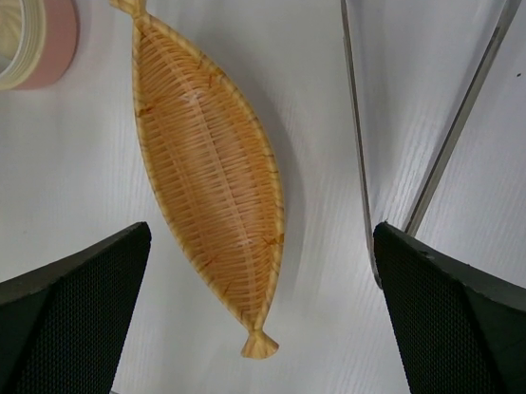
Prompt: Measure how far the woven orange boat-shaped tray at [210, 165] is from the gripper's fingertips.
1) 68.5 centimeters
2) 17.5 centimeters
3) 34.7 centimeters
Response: 2

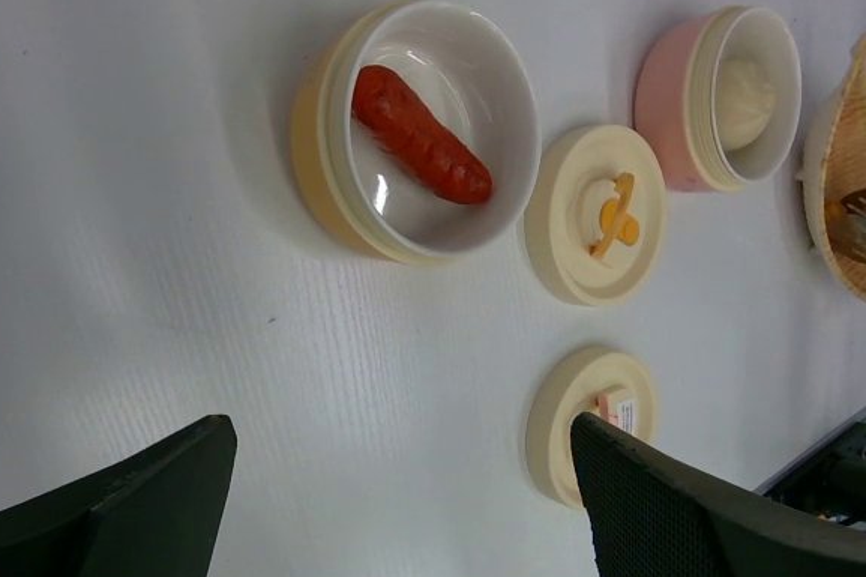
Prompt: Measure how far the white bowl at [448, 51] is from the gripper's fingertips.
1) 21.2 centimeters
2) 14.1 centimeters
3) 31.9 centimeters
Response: 1

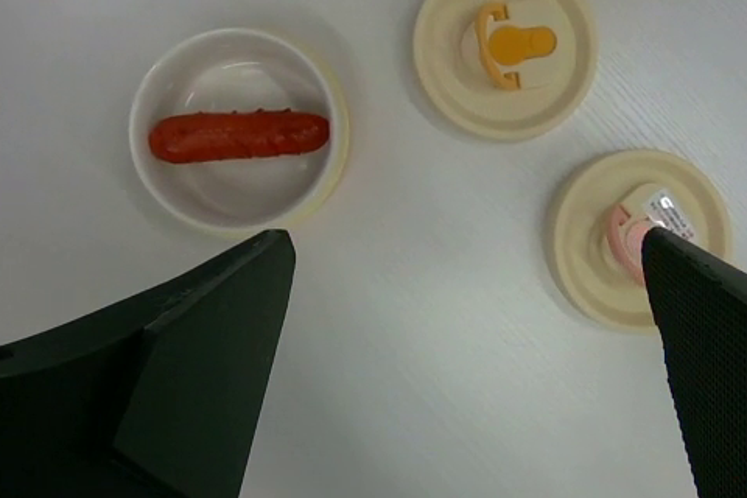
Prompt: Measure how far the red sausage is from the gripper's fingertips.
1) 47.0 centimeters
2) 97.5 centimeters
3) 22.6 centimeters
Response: 3

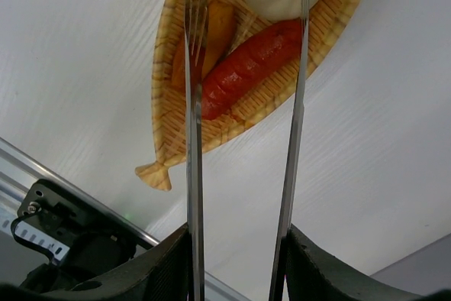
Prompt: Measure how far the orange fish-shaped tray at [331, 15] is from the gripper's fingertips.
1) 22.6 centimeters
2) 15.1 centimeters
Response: 2

